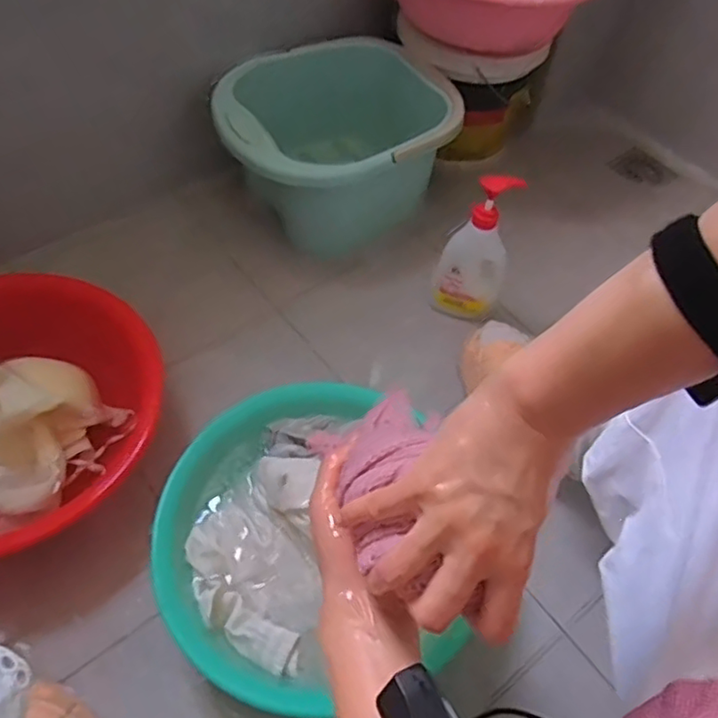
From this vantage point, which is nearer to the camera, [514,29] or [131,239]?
[514,29]

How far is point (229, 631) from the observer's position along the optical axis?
632 millimetres

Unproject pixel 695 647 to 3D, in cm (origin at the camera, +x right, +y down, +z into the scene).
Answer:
(20.0, 17.2, 37.2)

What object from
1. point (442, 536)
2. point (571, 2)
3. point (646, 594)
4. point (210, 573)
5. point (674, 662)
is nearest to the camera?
point (442, 536)

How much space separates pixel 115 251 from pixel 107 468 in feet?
1.637

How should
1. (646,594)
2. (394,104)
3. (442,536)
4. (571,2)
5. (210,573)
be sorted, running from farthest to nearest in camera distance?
(394,104)
(571,2)
(210,573)
(646,594)
(442,536)

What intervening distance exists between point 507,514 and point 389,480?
7.5cm

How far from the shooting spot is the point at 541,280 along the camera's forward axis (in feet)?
3.677

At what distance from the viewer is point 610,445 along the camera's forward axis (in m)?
0.501

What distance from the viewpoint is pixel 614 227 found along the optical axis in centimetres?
113.9

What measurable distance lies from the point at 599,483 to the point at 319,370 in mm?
504

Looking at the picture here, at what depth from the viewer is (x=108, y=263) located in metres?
1.093

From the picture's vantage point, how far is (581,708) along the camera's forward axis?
651 millimetres

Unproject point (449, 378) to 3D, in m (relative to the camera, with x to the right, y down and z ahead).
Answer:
(0.141, 0.031, 0.976)

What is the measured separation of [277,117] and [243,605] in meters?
0.813

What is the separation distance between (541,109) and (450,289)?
493mm

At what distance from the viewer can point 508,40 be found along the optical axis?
0.960m

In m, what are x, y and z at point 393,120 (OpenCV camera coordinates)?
(0.059, -0.414, 1.085)

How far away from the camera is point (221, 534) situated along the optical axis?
27.26 inches

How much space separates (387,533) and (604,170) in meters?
1.092

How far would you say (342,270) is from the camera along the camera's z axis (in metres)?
1.066

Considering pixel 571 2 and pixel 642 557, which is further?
pixel 571 2

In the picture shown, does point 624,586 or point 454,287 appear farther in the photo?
point 454,287
